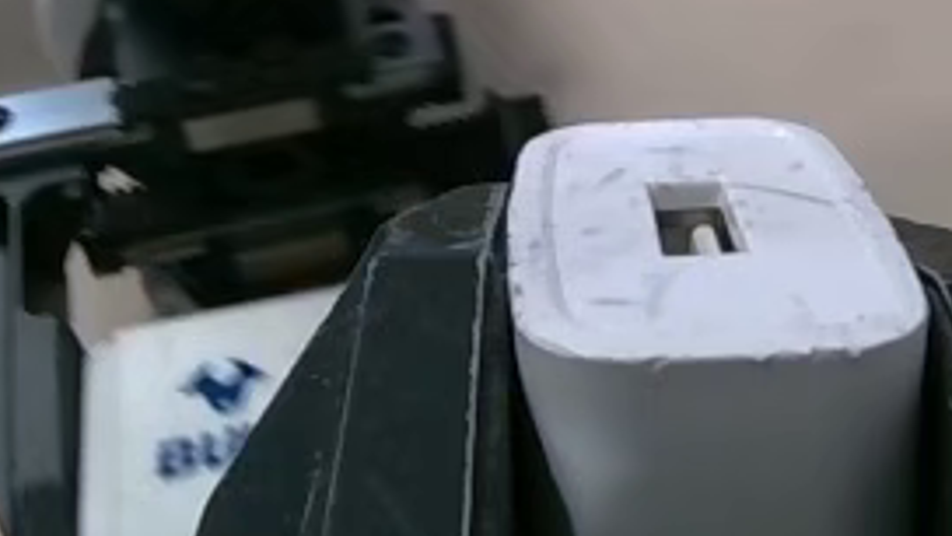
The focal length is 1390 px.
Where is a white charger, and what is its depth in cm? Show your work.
Position in the image: (708, 432)
Opposite edges: (565, 509), (911, 509)
Size in the image = 911 - 565 = 346 px
Physical size ≈ 1.8 cm
Distance = focal length × physical size / size in the image = 1390 × 1.8 / 346 = 7.2 cm
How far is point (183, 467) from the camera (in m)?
0.168
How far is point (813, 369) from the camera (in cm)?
6.7
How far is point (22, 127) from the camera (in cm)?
19.9
